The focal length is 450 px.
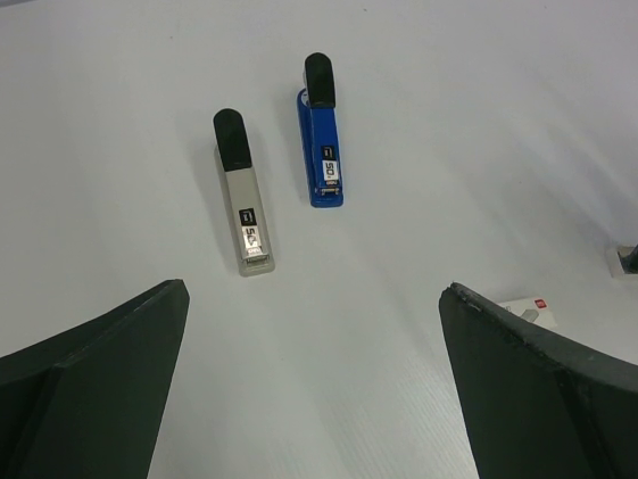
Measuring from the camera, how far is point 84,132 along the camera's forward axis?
1.481 feet

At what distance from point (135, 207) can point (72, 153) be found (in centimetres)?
9.6

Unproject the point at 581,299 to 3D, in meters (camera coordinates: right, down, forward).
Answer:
(0.248, 0.057, 0.421)

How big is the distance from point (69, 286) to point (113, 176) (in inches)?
4.54

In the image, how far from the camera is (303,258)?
413 millimetres

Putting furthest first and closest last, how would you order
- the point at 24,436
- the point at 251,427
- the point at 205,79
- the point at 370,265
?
the point at 205,79 > the point at 370,265 > the point at 251,427 > the point at 24,436

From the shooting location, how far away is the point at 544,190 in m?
0.474

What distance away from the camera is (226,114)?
1.317ft

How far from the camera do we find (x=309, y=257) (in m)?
0.413

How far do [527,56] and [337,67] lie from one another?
0.816 feet

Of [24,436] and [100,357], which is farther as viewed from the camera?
[100,357]

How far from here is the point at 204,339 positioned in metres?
0.371

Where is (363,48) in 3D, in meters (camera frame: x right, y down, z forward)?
(0.054, -0.235, 0.544)

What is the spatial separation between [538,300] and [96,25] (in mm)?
572

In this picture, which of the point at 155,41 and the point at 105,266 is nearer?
the point at 105,266

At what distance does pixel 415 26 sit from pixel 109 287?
47.9cm

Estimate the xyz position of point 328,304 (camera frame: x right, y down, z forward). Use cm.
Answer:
(0.8, 5.8, 39.6)

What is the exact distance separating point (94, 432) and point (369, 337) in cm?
31.4

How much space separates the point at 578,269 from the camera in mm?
436

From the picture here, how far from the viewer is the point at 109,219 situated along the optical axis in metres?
0.411

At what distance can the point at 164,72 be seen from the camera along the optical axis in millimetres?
497

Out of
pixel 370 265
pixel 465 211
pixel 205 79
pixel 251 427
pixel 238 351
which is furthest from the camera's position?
pixel 205 79

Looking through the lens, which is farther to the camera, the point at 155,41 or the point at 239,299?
the point at 155,41
